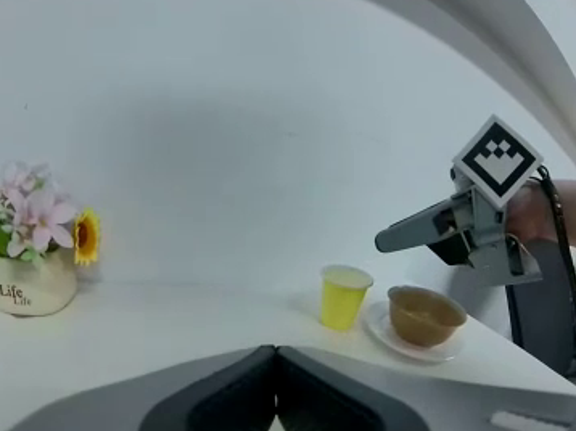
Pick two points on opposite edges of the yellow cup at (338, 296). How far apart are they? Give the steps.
Physical span ≈ 5.7 cm
Edge pixels: (322, 289), (360, 306)
Span in the image = √((360 - 322)² + (306 - 289)²) = 42 px
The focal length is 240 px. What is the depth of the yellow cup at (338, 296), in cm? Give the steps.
Depth = focal length · physical span / span in the image = 240 · 5.7 / 42 = 32.6 cm
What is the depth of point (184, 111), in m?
0.33
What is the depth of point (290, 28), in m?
0.33
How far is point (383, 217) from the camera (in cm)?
46.9
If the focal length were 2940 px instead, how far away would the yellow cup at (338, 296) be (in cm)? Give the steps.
Depth = focal length · physical span / span in the image = 2940 · 5.7 / 42 = 399.0 cm
